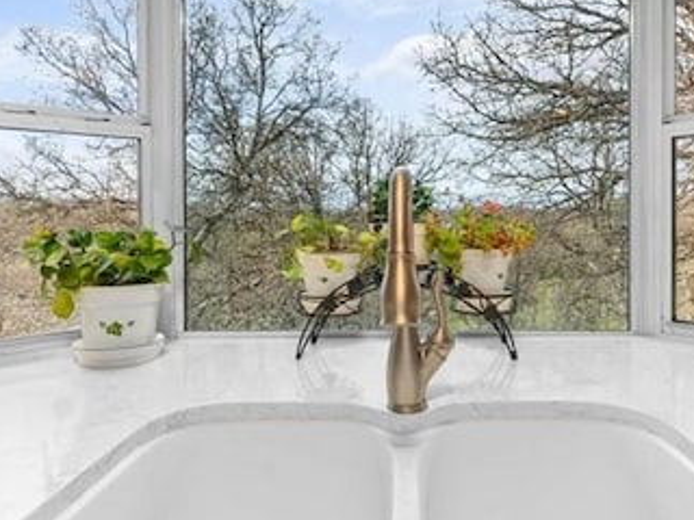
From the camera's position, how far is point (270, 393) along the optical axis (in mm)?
1275

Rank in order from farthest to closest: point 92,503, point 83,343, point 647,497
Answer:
1. point 83,343
2. point 647,497
3. point 92,503

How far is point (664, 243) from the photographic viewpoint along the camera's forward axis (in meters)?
1.69

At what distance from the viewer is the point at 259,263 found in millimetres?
1791

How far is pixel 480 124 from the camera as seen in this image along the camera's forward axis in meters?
1.75

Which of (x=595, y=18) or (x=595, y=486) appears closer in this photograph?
(x=595, y=486)

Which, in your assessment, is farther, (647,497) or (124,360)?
(124,360)

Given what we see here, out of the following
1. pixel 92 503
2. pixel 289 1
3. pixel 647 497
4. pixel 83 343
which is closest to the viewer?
pixel 92 503

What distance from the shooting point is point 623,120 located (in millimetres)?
1716

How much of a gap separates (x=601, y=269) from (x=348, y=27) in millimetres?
895

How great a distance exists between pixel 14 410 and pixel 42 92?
79cm

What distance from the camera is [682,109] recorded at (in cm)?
166

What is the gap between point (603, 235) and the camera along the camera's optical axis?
1.74 meters

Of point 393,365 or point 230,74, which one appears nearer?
point 393,365

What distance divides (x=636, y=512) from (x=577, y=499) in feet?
0.32

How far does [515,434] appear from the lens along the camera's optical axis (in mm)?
1191

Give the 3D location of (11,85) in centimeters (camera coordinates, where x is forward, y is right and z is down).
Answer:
(161, -74, -39)

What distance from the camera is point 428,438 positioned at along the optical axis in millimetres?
1160

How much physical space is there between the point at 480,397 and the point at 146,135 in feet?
3.48

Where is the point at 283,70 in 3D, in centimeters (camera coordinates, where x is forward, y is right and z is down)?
(178, -16, -48)

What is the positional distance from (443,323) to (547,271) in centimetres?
60

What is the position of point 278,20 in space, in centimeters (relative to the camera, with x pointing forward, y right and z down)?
(178, -17, -61)

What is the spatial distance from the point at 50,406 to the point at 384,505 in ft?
1.93
